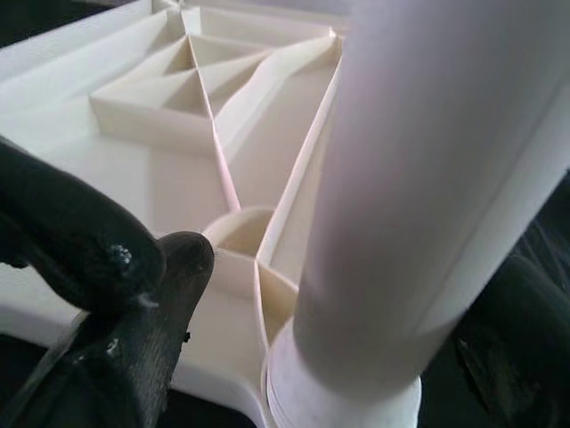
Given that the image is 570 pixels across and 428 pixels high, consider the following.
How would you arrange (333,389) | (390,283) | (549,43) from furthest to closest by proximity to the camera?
1. (333,389)
2. (390,283)
3. (549,43)

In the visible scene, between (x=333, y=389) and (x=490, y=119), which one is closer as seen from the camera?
(x=490, y=119)

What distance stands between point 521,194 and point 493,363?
0.108 feet

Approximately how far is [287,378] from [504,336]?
0.175 ft

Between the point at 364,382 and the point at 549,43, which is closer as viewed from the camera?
the point at 549,43

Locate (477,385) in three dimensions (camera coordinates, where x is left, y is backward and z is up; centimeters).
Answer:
(-3.7, -6.9, -3.5)

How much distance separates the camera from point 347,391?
79mm

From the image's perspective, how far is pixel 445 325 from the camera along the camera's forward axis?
67mm

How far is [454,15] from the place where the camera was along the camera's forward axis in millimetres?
37

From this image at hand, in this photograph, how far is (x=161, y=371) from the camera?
0.066 m

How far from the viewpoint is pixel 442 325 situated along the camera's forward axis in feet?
0.218

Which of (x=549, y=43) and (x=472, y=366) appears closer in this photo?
(x=549, y=43)

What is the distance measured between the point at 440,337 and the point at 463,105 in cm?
4.7

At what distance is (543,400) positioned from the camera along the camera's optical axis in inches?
2.22

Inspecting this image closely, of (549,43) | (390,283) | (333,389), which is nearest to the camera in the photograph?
(549,43)

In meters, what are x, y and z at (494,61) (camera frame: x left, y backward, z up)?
(-0.024, -0.040, 0.017)

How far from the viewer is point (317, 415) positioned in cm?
8.6

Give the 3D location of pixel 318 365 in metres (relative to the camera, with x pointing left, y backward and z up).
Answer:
(-0.007, -0.079, -0.035)

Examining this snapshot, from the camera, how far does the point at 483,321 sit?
6.5cm

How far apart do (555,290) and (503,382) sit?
19 mm

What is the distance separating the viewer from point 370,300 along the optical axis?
6.1 centimetres

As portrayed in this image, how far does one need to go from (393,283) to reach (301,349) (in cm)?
3.5

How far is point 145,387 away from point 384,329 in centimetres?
4.3
